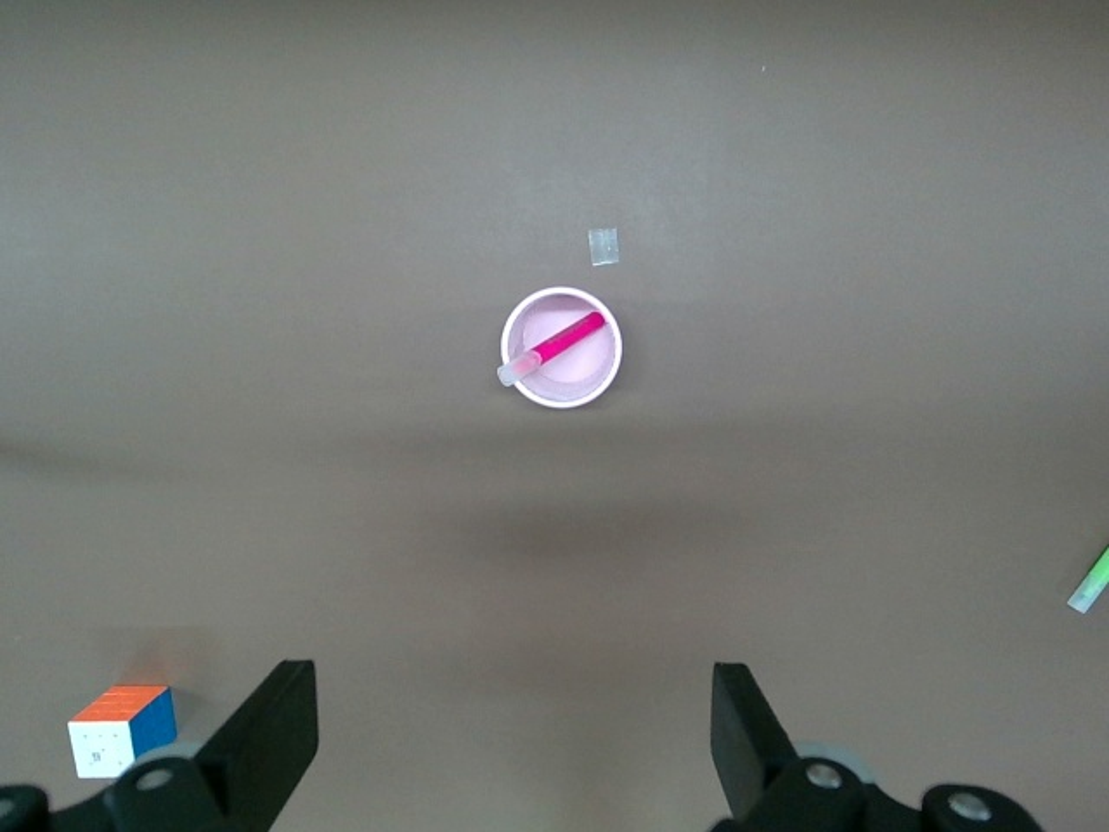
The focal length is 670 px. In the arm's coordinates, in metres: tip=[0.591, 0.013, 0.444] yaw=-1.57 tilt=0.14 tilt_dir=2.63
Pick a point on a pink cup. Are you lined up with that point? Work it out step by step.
Pink cup: at (562, 347)
Spot straight below the gripper: (578, 407)
Offset right in the picture ≈ -0.014 m
Offset up in the picture ≈ 0.041 m
Picture right, in the arm's axes = (cos(yaw), sin(yaw)) = (cos(-1.57), sin(-1.57)) = (0.001, -1.000)
Picture up, in the arm's axes = (-sin(yaw), cos(yaw)) = (1.000, 0.001)
Move = offset right · picture right + offset up · picture up = -0.014 · (0.001, -1.000) + 0.041 · (1.000, 0.001) = (0.041, 0.014) m
Goal = tip + move = (0.591, 0.013) + (0.041, 0.014) = (0.632, 0.027) m
Distance to move = √(0.041² + 0.014²) = 0.043 m
Lined up (within 0.02 m)? 0.043 ≥ 0.02, so no
